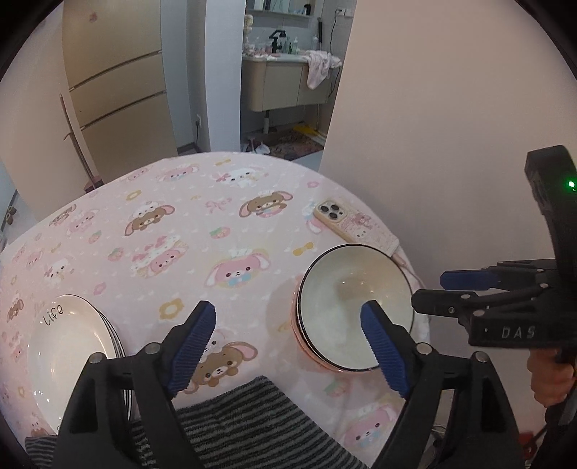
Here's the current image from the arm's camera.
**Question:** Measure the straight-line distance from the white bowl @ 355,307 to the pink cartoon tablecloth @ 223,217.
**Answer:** 24.0 cm

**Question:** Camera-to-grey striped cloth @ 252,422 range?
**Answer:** 15.6 cm

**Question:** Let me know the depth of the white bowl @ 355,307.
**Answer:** 21.6 cm

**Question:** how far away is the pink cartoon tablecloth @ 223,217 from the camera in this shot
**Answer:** 34.2 cm

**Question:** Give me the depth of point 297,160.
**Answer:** 172.7 cm

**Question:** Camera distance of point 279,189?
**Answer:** 39.4 cm

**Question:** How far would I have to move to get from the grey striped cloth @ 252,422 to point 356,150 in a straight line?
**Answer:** 55.5 cm

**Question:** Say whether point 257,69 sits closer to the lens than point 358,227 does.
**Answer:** no

